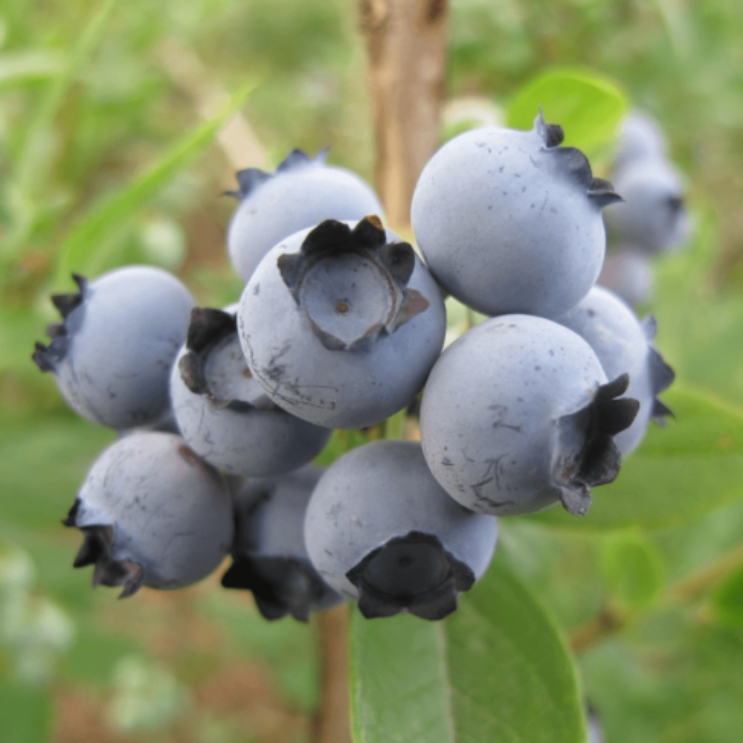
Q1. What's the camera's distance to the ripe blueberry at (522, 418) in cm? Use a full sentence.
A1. Judging by eye, the ripe blueberry at (522, 418) is 7.9 cm from the camera.

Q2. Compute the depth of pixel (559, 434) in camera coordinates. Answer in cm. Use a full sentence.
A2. The range from the camera to pixel (559, 434) is 7.9 cm.

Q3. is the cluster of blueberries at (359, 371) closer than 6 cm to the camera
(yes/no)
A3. no

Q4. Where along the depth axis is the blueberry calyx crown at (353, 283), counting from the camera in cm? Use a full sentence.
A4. The camera is separated from the blueberry calyx crown at (353, 283) by 8.0 cm.

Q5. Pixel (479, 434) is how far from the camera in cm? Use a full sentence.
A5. Looking through the camera, pixel (479, 434) is about 7.9 cm away.

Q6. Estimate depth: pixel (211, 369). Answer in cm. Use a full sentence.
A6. Measured from the camera, pixel (211, 369) is 8.8 cm away.

